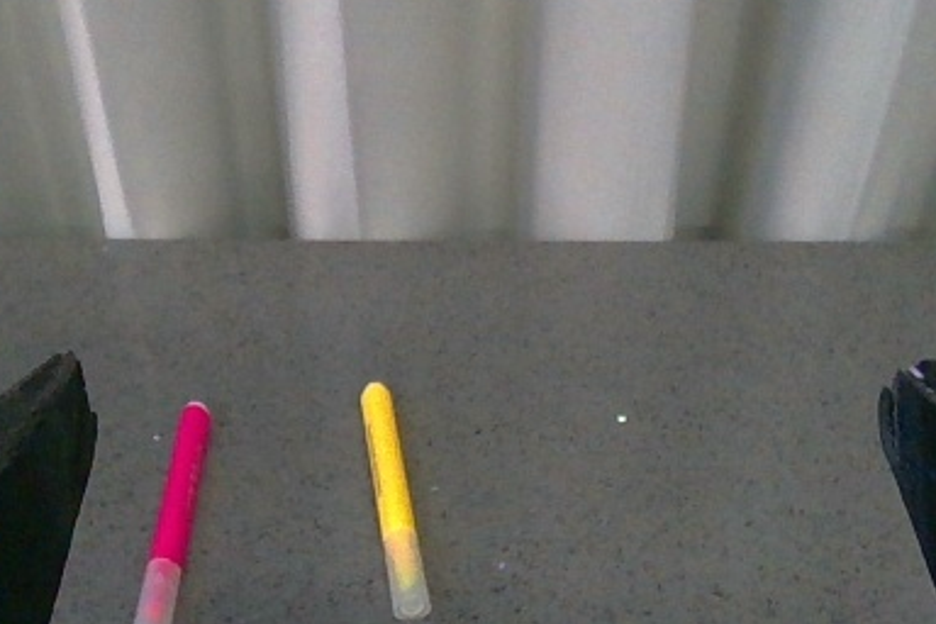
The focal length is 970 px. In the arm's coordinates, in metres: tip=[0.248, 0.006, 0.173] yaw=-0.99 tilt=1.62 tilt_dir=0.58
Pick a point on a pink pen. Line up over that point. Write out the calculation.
Pink pen: at (174, 535)
Where the gripper would land: below the image
Gap right in the image ≈ -0.114 m
Gap up in the image ≈ 0.227 m
Image right, in the arm's axes = (cos(yaw), sin(yaw)) = (cos(-0.99), sin(-0.99)) = (0.549, -0.836)
Image up, in the arm's axes = (-sin(yaw), cos(yaw)) = (0.836, 0.549)
Move = gap right · image right + gap up · image up = -0.114 · (0.549, -0.836) + 0.227 · (0.836, 0.549) = (0.127, 0.220) m
Target = tip + move = (0.248, 0.006) + (0.127, 0.220) = (0.375, 0.226) m
Distance to move = √(0.127² + 0.220²) = 0.254 m
Lined up before the move (within 0.02 m)? 0.254 ≥ 0.02, so no
